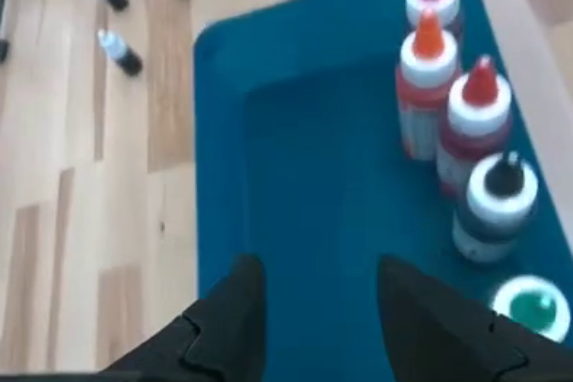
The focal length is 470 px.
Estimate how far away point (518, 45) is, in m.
0.330
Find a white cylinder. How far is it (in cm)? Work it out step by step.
Location: (474, 121)
Opposite edges: (448, 103), (509, 108)
Span in pixels = √((509 − 448)² + (108 − 103)²) = 61 px
True span ≈ 2.7 cm
Depth = focal length × true span / span in pixels = 470 × 2.7 / 61 = 20.8 cm
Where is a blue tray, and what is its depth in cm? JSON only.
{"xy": [315, 196], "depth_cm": 33.5}
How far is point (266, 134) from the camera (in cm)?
36.5
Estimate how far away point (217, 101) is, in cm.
34.3
